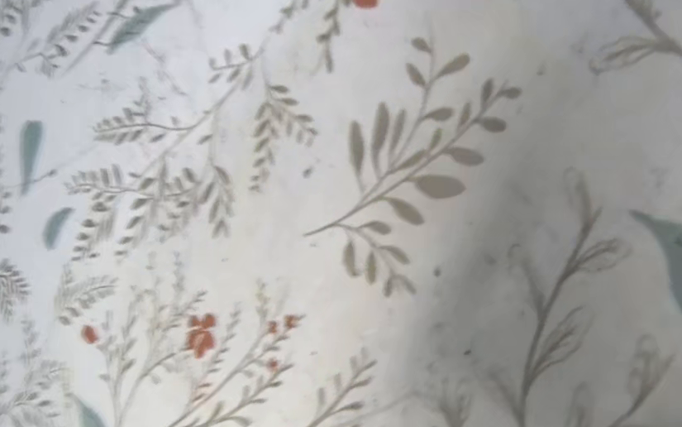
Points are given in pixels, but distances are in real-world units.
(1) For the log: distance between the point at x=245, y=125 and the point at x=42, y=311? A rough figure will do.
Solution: 0.13m or so.
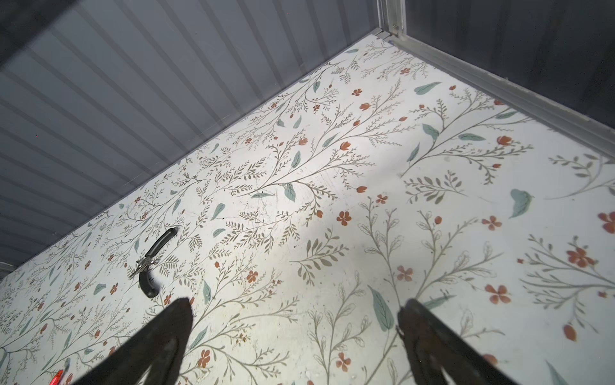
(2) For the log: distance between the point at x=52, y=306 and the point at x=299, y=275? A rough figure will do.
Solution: 0.52m or so.
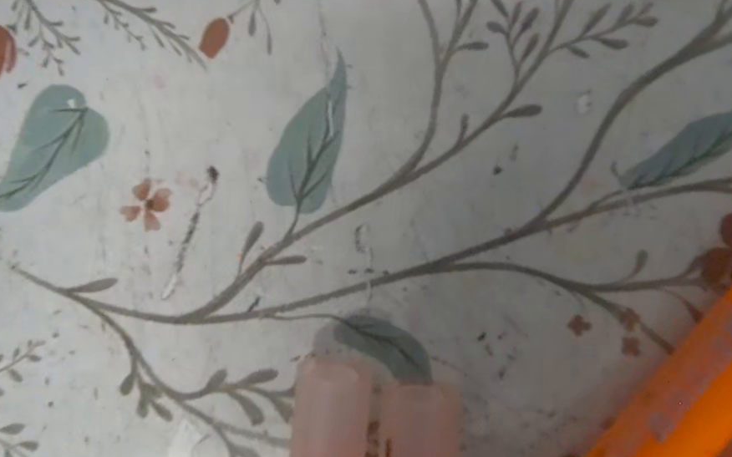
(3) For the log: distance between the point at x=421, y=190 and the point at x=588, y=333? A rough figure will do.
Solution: 0.04m or so.
